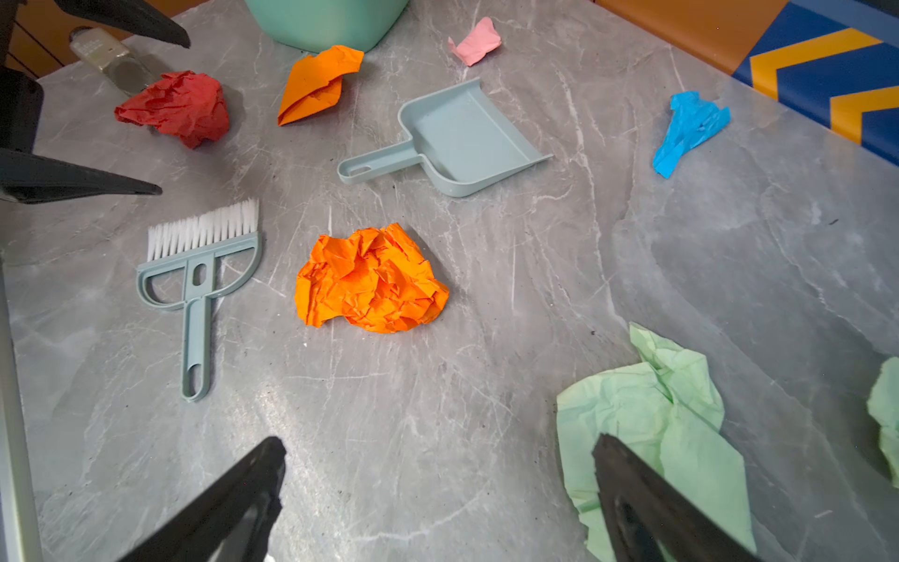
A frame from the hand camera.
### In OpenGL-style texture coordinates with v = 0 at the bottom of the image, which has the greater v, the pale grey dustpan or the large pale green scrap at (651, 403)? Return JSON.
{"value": "the pale grey dustpan"}

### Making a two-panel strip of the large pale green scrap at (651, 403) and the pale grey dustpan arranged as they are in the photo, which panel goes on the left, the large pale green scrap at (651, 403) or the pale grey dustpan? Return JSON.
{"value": "the pale grey dustpan"}

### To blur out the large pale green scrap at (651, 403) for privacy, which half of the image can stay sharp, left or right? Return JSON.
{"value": "left"}

